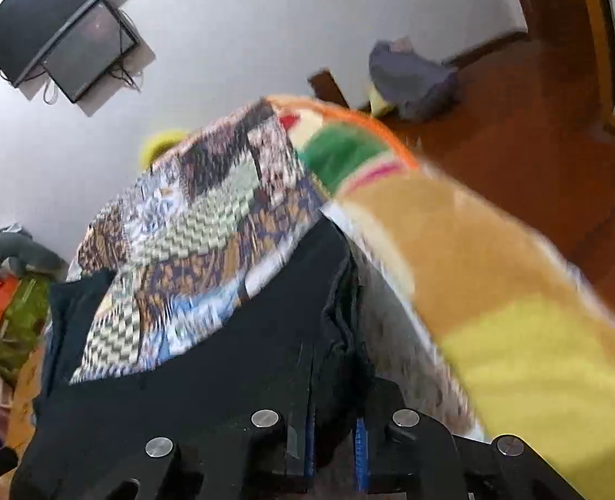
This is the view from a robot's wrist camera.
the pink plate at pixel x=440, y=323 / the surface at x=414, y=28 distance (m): Not in frame
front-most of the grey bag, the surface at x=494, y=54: grey bag
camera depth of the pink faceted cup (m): Not in this picture
